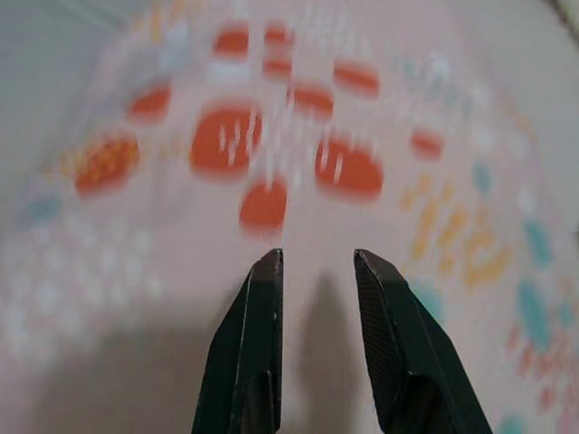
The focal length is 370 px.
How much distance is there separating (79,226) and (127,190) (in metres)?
0.02

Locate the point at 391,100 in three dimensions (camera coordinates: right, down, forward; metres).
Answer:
(0.063, -0.071, 0.229)

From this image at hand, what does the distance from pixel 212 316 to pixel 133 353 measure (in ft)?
0.09

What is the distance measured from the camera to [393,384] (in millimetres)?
74

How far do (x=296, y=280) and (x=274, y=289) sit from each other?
52 mm

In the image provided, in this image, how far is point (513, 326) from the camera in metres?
0.16

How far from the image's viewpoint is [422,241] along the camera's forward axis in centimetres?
16.2

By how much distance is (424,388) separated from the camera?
6.9cm

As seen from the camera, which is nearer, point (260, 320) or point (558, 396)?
point (260, 320)

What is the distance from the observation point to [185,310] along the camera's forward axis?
0.13m

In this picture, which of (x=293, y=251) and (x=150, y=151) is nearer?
(x=293, y=251)

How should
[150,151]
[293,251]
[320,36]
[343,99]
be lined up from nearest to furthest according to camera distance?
[293,251] → [150,151] → [343,99] → [320,36]

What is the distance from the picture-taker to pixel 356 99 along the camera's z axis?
220 mm

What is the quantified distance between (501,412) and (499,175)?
0.14 m

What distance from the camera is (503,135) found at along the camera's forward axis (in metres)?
0.26

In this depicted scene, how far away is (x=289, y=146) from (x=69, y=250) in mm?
106

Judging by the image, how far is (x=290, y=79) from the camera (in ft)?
0.73

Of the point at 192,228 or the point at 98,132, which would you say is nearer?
the point at 192,228

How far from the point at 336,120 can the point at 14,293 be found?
16.4 cm

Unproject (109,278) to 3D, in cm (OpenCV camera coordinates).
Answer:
(-6.8, 2.4, 13.7)

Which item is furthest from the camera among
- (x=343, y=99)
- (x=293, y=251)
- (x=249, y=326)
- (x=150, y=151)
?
(x=343, y=99)

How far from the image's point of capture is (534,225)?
0.702ft

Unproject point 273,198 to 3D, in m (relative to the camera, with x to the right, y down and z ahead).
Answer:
(-0.007, -0.007, 0.162)
